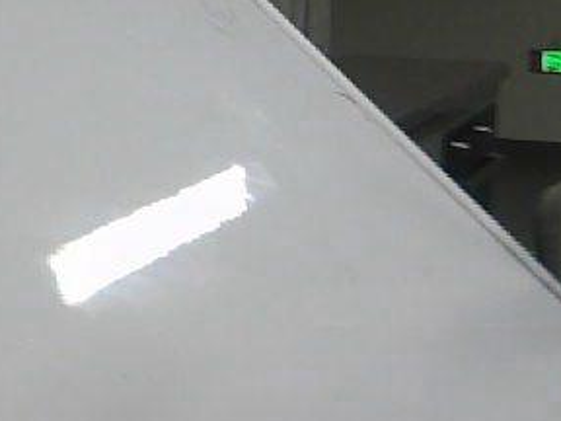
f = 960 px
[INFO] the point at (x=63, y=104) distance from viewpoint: 55.7 centimetres
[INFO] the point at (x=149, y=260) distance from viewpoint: 50.6 centimetres
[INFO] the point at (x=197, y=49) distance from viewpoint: 70.6 centimetres
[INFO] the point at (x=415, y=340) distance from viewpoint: 60.9 centimetres
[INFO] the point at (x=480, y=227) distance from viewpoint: 78.4 centimetres
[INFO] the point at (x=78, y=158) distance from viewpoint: 53.1 centimetres
